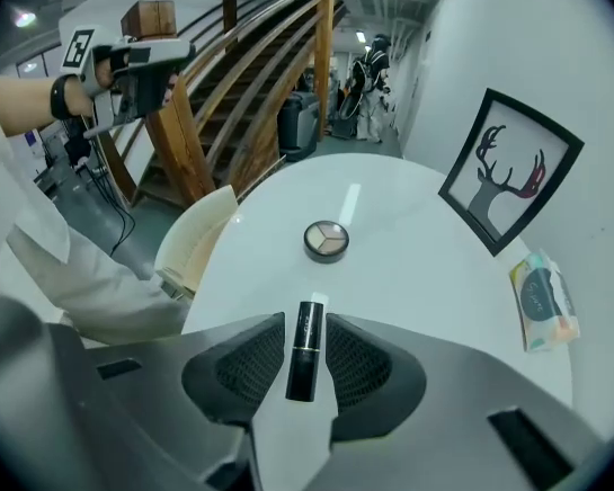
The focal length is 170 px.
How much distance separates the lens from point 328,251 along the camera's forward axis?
176mm

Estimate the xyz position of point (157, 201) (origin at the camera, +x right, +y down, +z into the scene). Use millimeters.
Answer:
(-1481, -416, 1324)

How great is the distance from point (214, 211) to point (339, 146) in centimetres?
222.6

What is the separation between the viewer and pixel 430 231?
21.3 centimetres

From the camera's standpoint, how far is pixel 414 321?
0.475 ft

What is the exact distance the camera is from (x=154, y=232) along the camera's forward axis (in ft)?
3.70

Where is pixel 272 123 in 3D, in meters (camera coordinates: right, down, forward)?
(-0.309, -1.068, 1.266)

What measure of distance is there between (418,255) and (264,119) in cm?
148.2

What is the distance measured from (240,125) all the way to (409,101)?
2639 mm

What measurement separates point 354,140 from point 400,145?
0.73m

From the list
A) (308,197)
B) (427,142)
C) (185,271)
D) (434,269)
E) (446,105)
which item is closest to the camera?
(434,269)

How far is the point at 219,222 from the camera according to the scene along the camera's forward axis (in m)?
0.39

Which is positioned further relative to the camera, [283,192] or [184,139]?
[184,139]

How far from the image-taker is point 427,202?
25.1cm

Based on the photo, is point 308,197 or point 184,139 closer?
point 308,197

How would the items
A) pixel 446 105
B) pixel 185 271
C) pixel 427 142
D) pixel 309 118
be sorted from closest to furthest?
pixel 185 271 < pixel 446 105 < pixel 427 142 < pixel 309 118

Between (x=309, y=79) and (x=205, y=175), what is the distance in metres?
2.14

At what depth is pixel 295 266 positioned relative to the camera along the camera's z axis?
0.600 feet

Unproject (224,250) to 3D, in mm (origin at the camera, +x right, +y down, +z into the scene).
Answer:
(-98, 7, 191)

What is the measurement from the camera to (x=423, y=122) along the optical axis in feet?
4.02

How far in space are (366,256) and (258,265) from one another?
0.12 meters

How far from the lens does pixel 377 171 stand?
0.997 ft

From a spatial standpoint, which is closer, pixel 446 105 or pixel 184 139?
pixel 184 139
